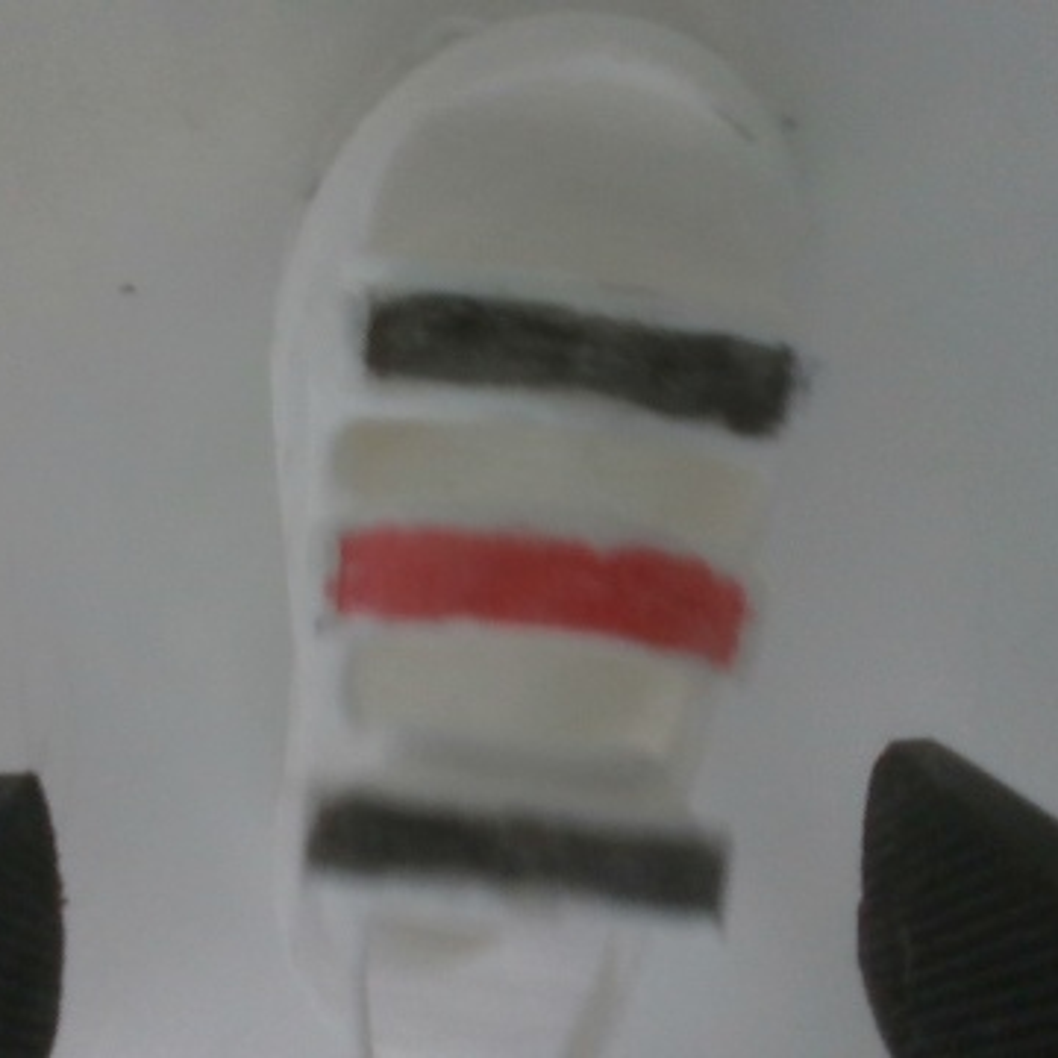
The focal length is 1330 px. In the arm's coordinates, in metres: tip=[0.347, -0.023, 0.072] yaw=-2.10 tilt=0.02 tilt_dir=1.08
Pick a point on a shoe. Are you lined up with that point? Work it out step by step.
Shoe: pixel (536, 559)
Spot straight below the gripper: (483, 809)
Error right in the picture ~ 0.005 m
Error up in the picture ~ 0.023 m
Picture right, in the arm's axes = (cos(yaw), sin(yaw)) = (cos(-2.10), sin(-2.10)) = (-0.505, -0.863)
Picture up, in the arm's axes = (-sin(yaw), cos(yaw)) = (0.863, -0.505)
Move = error right * picture right + error up * picture up = 0.005 * (-0.505, -0.863) + 0.023 * (0.863, -0.505) = (0.017, -0.016) m
Target = tip + move = (0.347, -0.023) + (0.017, -0.016) = (0.364, -0.039) m
Distance to move = sqrt(0.017**2 + (-0.016)**2) = 0.023 m
Lined up (within 0.02 m)? 0.023 >= 0.02, so no
